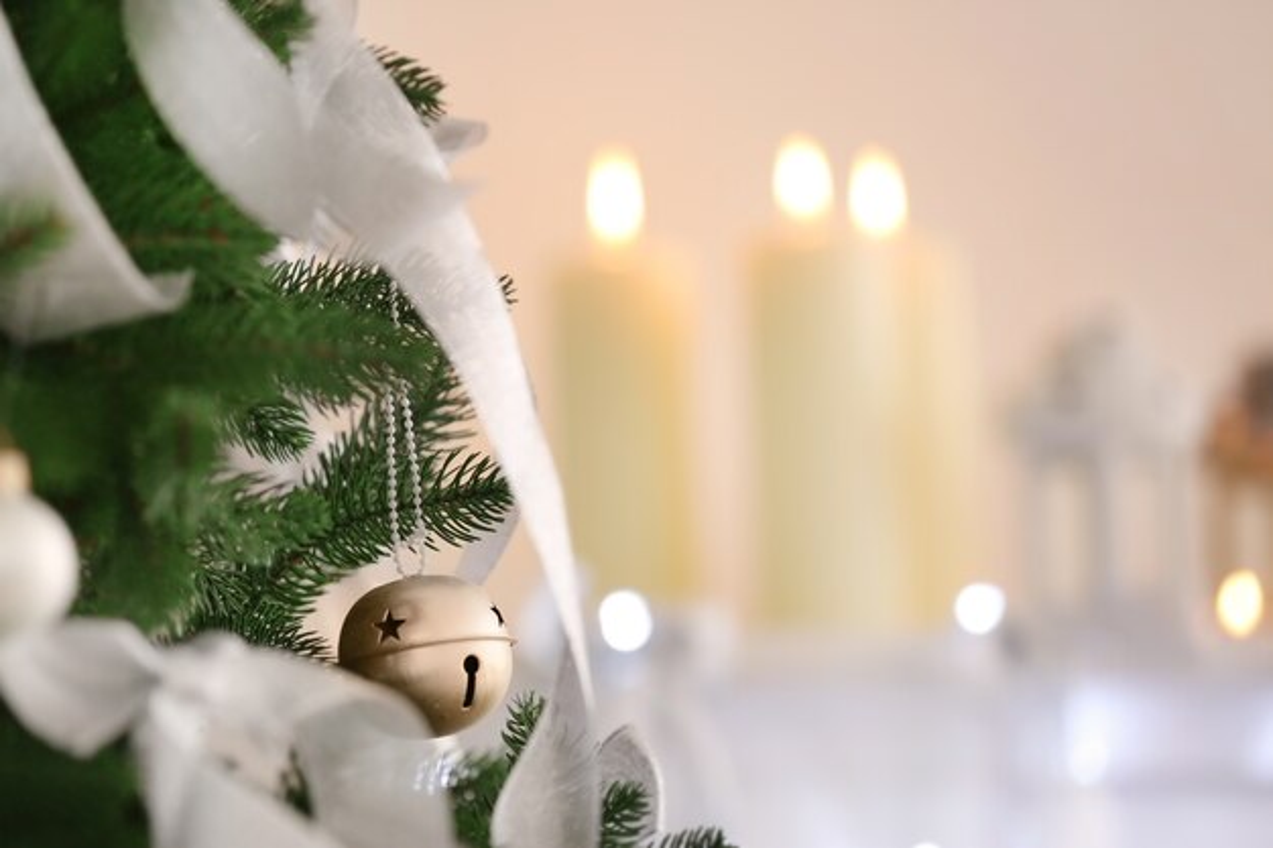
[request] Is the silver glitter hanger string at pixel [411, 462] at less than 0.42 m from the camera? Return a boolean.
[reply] false
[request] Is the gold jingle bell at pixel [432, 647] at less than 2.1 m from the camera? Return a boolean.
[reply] true
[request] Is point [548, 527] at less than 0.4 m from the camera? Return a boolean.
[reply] false
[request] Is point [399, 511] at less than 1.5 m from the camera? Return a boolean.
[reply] true
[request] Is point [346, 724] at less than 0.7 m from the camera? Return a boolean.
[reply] false
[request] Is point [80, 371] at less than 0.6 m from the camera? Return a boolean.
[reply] false
